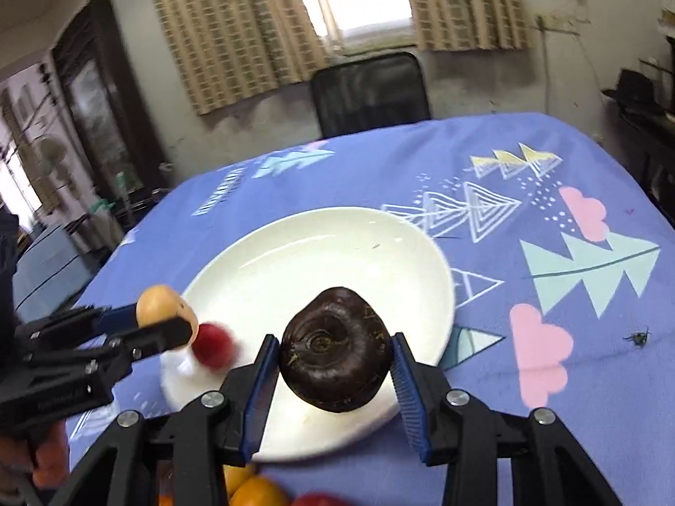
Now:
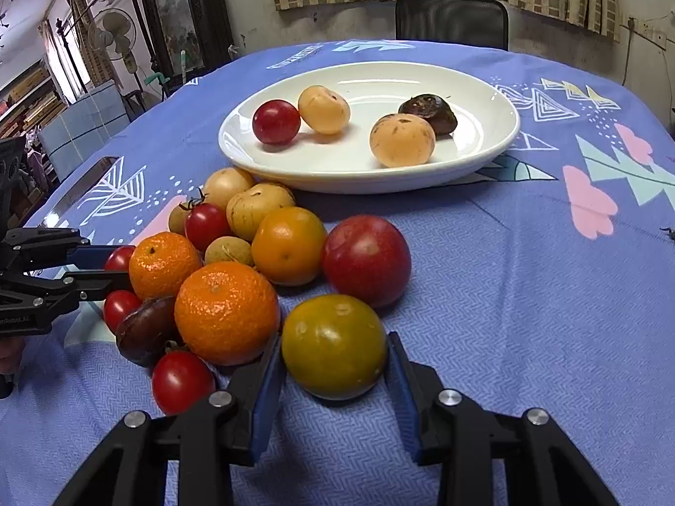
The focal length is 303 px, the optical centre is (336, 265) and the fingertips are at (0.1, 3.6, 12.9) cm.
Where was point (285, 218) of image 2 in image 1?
[251, 495]
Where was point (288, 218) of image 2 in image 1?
[253, 495]
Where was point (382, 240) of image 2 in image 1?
out of view
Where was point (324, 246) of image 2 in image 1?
out of view
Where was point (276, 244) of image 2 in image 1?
out of view
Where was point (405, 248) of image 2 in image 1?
out of view
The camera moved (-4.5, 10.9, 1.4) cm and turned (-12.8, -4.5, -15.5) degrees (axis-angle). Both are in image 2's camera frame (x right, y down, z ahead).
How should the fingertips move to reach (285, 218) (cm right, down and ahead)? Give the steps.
Same point in image 1: (251, 495)
Lens distortion: too large to triangulate
Estimated depth ≈ 14.2 cm
Right of the camera = (x - centre x) · depth / focal length = (285 - 336) · 14.2 / 303 = -2.4 cm
Down from the camera = (y - centre y) · depth / focal length = (218 - 265) · 14.2 / 303 = -2.2 cm
From the fingertips = (right, down, depth) - fingertips = (-2.4, -2.2, 14.2) - (0.1, 3.6, 12.9) = (-2.5, -5.8, 1.3) cm
Between the fingers? no
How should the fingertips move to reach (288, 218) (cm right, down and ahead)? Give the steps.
Same point in image 1: (253, 495)
Lens distortion: too large to triangulate
Estimated depth ≈ 14.2 cm
Right of the camera = (x - centre x) · depth / focal length = (288 - 336) · 14.2 / 303 = -2.2 cm
Down from the camera = (y - centre y) · depth / focal length = (218 - 265) · 14.2 / 303 = -2.2 cm
From the fingertips = (right, down, depth) - fingertips = (-2.2, -2.2, 14.2) - (0.1, 3.6, 12.9) = (-2.3, -5.8, 1.3) cm
Between the fingers? no
